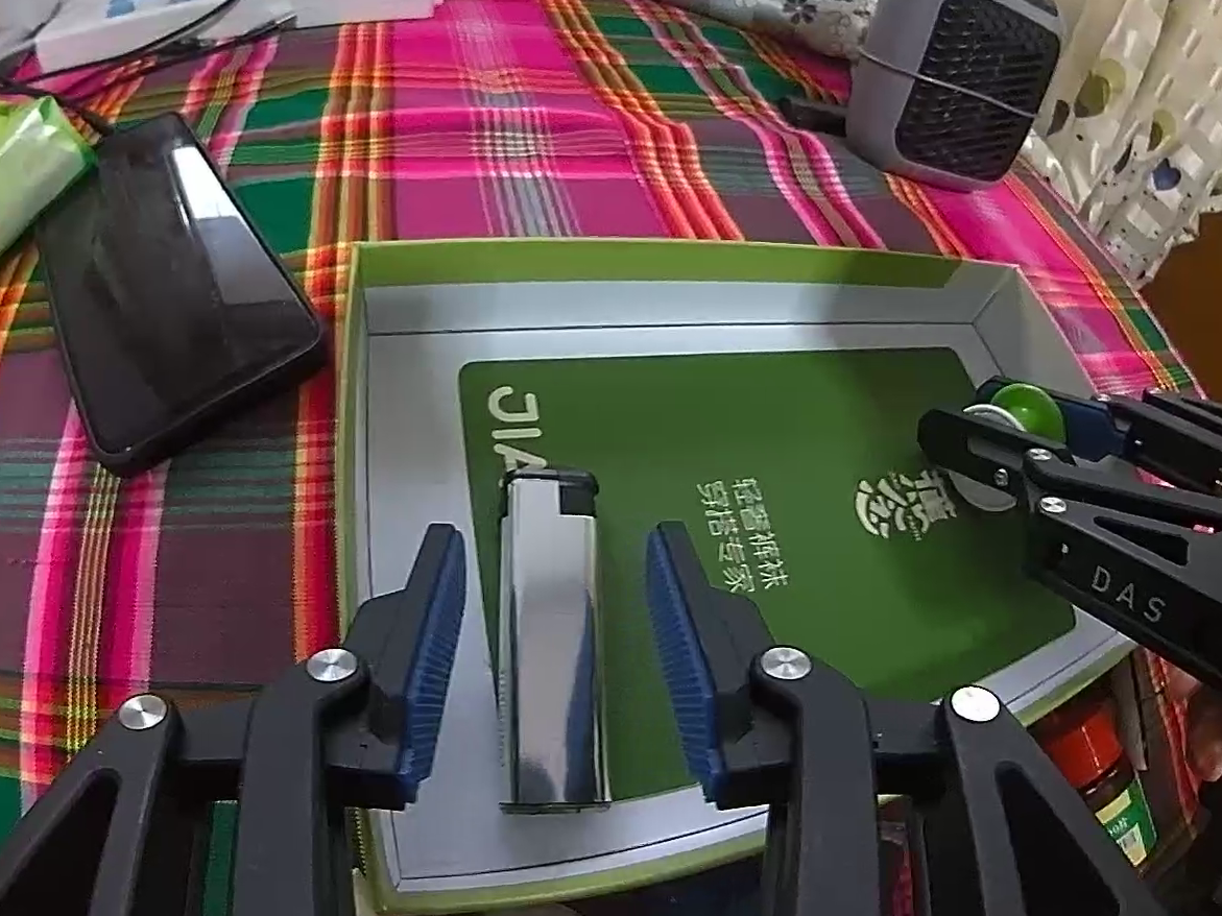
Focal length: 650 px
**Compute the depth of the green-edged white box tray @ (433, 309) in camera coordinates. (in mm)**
Around 175mm

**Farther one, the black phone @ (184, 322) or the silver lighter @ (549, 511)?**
The black phone

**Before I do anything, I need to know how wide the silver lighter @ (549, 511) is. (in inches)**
Around 0.8in

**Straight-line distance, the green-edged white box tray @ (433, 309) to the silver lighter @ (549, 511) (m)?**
Around 0.067m

